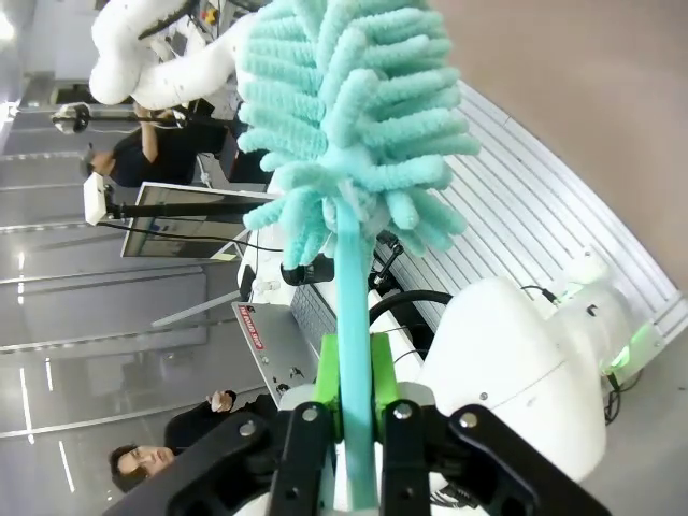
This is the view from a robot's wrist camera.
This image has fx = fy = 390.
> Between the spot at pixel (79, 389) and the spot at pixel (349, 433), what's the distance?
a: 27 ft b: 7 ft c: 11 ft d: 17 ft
c
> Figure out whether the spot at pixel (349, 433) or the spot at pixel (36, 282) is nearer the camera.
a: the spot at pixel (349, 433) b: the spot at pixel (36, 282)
a
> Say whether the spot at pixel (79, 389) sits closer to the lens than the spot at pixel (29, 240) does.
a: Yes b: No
a
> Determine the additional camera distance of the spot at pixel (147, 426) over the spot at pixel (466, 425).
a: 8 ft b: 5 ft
a
